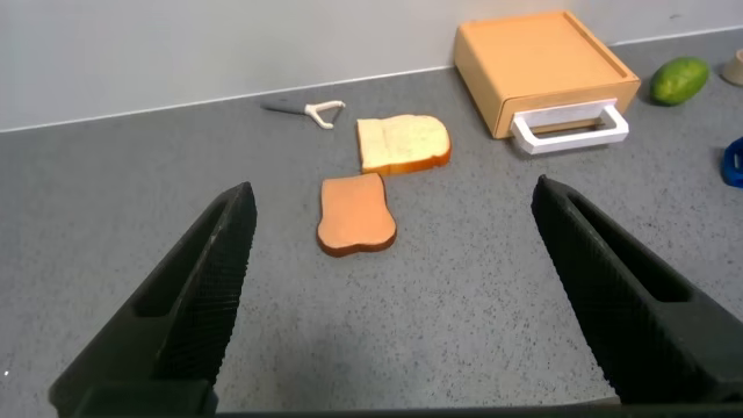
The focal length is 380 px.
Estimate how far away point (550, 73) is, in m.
0.54
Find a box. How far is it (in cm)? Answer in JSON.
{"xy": [535, 64], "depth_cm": 55.3}
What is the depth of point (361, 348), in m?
0.39
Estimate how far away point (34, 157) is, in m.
0.61
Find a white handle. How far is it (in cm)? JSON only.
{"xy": [594, 109], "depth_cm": 52.7}
